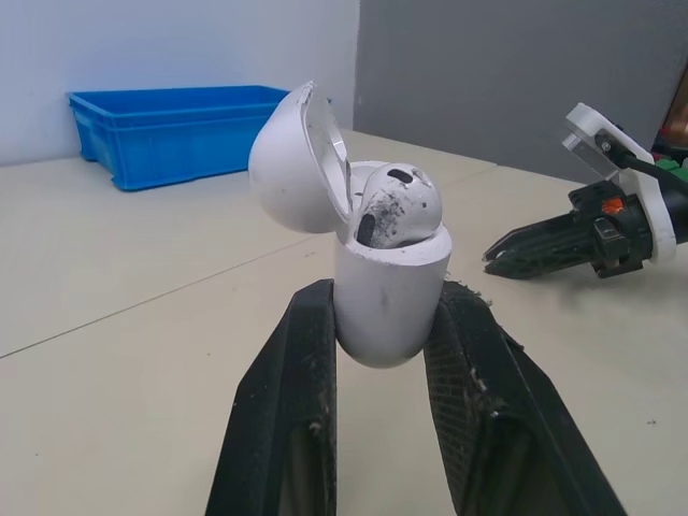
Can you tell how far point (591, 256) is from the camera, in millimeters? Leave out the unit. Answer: 283
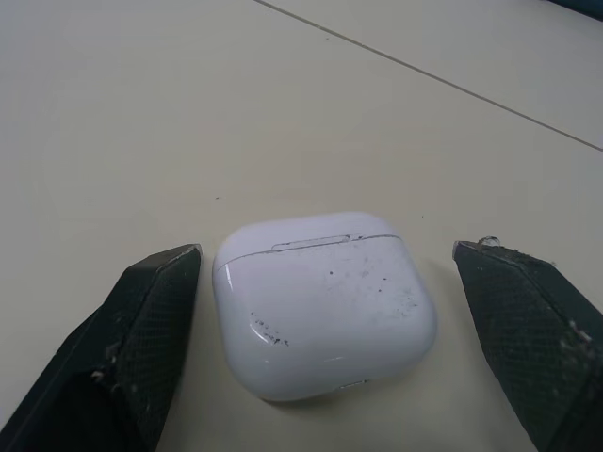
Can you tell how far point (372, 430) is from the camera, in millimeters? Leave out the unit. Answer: 85
